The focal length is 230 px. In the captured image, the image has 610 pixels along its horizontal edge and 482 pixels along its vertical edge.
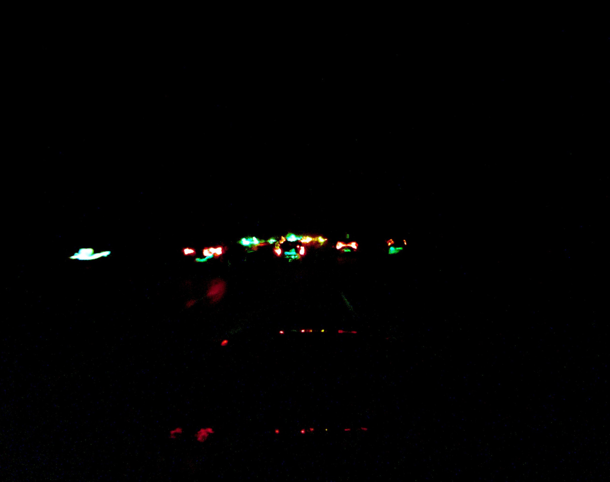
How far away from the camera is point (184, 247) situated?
8639 millimetres

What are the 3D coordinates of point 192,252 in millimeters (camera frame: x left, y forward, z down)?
(4440, 8693, 471)

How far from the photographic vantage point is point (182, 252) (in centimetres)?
861

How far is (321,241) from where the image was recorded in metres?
67.9

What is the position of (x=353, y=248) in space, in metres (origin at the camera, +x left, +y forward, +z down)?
(-3.41, 17.54, 0.67)

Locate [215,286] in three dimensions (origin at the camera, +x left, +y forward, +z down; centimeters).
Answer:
(298, 722, 145)

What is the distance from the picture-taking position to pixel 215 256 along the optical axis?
893cm

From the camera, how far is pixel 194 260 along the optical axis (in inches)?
340

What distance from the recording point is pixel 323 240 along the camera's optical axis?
6793cm

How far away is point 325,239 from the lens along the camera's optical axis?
223ft

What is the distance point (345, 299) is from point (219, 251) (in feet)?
18.6

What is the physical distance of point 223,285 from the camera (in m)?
7.29

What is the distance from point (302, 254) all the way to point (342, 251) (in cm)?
654

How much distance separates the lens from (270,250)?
11544 mm

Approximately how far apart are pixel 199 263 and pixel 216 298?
11.0 feet
